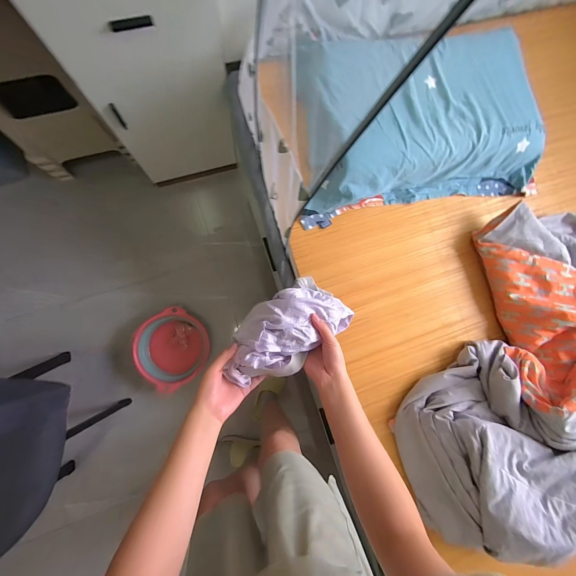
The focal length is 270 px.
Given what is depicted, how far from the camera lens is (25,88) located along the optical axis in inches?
30.46

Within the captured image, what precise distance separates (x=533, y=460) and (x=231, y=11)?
3.901 feet

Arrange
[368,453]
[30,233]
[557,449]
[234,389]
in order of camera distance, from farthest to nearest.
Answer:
[30,233] > [557,449] > [234,389] > [368,453]

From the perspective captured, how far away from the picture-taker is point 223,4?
593 mm

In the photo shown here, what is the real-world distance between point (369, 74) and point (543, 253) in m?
0.633

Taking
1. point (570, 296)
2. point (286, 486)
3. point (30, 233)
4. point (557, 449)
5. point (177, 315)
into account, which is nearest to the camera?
point (286, 486)

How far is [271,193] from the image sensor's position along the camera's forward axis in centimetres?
69.6

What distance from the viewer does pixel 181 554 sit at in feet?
1.012

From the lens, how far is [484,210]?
806mm

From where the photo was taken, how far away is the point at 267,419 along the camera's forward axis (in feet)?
3.466

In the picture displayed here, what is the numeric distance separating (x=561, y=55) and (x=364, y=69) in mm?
857

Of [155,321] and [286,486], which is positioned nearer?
[286,486]

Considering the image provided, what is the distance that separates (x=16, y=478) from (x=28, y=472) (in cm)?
2.0

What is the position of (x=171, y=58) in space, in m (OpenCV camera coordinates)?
(-0.272, -0.535, 0.636)

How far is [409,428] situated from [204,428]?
0.526 meters

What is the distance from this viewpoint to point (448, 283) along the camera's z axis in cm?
75.3

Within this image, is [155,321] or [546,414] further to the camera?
[155,321]

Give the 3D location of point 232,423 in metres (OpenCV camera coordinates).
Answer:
(-0.247, 0.600, 1.212)

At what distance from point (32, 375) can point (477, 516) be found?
1.321 meters

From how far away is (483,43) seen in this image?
72.9 centimetres

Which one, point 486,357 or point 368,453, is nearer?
point 368,453

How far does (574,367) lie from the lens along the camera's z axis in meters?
0.664

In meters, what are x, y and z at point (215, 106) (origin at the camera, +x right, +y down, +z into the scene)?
(-0.208, -0.524, 0.785)
